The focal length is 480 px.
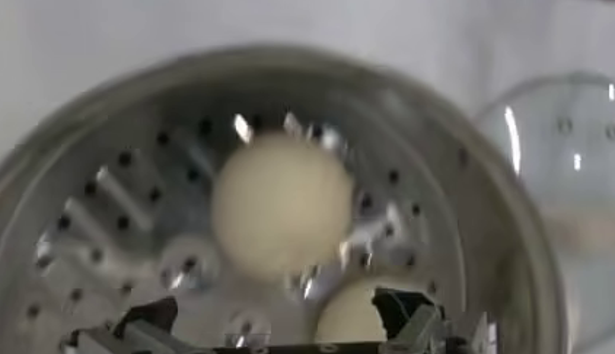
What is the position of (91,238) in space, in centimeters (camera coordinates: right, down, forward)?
(-11.4, 3.2, 24.3)

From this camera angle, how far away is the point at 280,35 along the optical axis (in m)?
0.418

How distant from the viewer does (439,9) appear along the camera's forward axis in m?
0.455

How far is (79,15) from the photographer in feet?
1.199

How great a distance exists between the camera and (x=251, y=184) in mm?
225

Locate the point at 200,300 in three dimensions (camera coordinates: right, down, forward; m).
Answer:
(-0.060, 0.069, 0.263)

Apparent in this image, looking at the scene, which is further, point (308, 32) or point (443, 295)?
point (308, 32)

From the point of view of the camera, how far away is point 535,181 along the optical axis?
1.574 ft

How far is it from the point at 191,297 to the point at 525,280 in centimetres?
17.1

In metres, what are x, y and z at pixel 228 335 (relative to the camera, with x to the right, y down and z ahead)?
(-0.045, 0.090, 0.268)

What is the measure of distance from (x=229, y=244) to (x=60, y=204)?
9.0 centimetres

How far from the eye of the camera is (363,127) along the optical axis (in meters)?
0.270

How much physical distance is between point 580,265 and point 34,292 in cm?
48.5

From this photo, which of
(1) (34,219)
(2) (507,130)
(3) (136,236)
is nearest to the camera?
(1) (34,219)

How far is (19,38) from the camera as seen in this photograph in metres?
0.354

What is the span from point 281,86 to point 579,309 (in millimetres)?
411

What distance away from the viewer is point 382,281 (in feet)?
0.916

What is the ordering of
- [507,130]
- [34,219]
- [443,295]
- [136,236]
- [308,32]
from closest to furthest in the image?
[34,219] < [136,236] < [443,295] < [308,32] < [507,130]

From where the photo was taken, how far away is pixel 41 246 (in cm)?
23.5

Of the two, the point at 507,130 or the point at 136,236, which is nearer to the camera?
the point at 136,236

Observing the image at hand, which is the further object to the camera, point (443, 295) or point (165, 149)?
point (443, 295)

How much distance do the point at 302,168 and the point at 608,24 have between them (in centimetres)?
42.5

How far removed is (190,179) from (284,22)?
216mm
